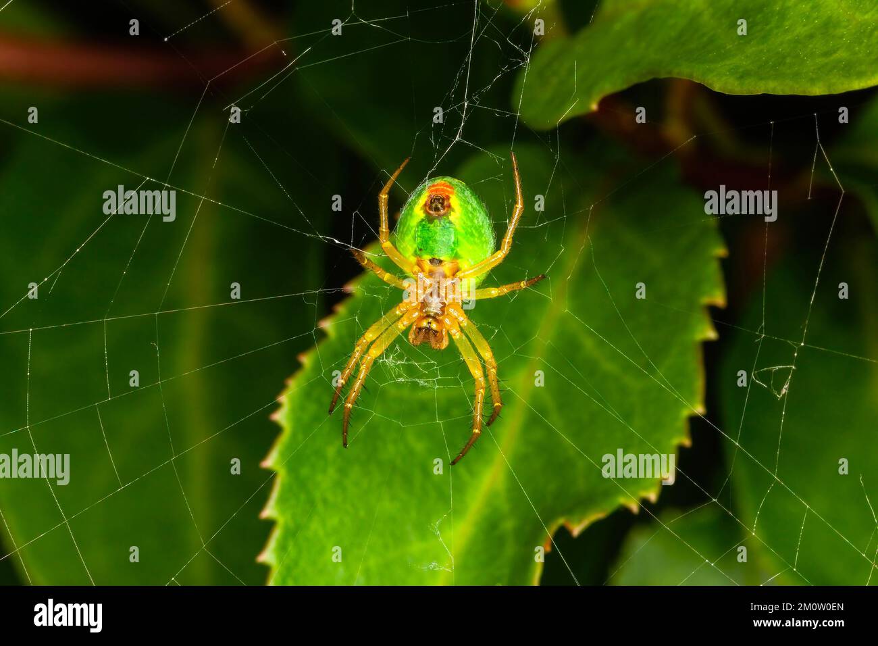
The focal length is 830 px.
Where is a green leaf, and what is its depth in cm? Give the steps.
Position in the image: (534, 417)
Edges: (277, 583), (702, 213)
Span in the image = √((702 − 277)² + (583 − 213)²) = 563 px
Real span ≈ 1.9 cm
Depth = focal length × real span ÷ span in the image = 830 × 1.9 ÷ 563 = 2.8 cm
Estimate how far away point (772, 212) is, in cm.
3.0
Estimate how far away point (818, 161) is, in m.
0.029
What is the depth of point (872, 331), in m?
0.030
